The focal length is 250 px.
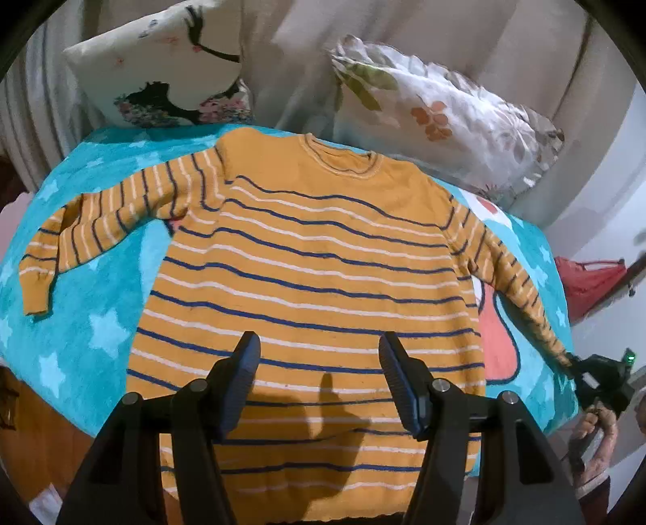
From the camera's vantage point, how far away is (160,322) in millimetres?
199

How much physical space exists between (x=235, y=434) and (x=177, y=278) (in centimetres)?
16.1

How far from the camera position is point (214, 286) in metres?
0.22

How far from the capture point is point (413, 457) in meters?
0.18

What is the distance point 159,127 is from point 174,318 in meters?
0.39

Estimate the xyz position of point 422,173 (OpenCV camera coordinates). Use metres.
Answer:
(0.177, -0.167, 0.383)

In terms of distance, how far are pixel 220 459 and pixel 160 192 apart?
0.29 meters

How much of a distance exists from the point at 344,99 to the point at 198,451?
17.58 inches

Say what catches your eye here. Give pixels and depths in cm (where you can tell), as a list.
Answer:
- bright blue blanket (101, 323)
- yellow-orange sweater (315, 275): 26.4 cm

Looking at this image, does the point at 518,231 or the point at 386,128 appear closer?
the point at 386,128

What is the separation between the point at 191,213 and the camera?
0.26 m

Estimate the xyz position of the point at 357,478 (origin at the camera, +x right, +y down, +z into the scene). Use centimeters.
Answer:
(3.4, 18.6, 16.2)

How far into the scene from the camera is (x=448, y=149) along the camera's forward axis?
0.36 metres

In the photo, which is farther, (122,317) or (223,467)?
(122,317)

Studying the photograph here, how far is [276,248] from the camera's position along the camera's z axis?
266mm

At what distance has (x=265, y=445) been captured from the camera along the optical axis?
166 millimetres

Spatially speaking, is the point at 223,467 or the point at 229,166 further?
the point at 229,166

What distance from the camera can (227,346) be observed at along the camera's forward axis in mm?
201
